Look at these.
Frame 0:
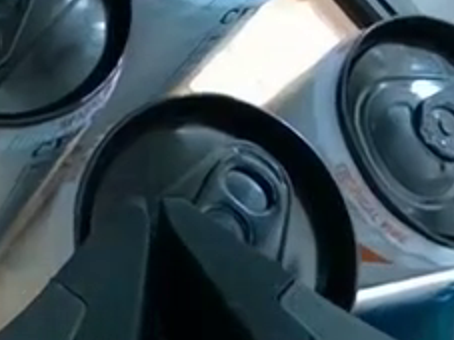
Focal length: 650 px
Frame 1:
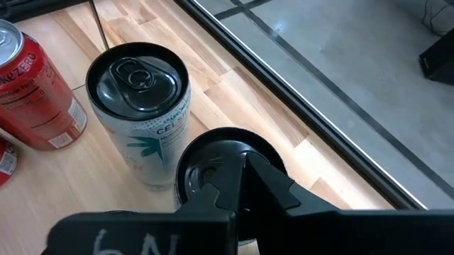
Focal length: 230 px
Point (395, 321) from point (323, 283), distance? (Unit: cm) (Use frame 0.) 6.4 centimeters
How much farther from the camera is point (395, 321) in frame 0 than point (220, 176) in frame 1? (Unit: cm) 10.3 centimeters
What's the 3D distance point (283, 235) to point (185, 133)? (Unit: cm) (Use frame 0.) 2.7 centimeters
